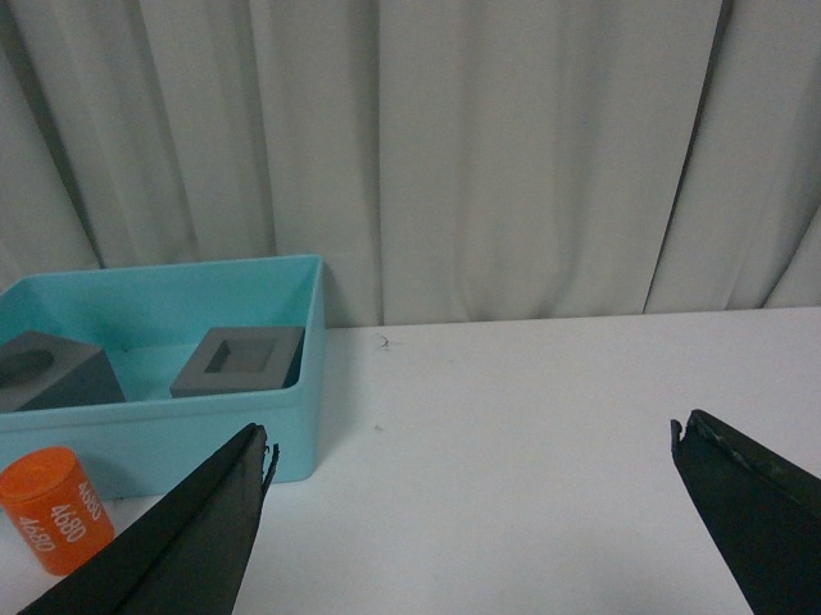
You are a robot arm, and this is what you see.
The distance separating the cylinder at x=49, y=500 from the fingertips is three hundred thirty-five millimetres.
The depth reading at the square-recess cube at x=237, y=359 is four hundred forty-six millimetres.
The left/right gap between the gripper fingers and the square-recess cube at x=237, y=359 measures one hundred sixty-one millimetres to the left.
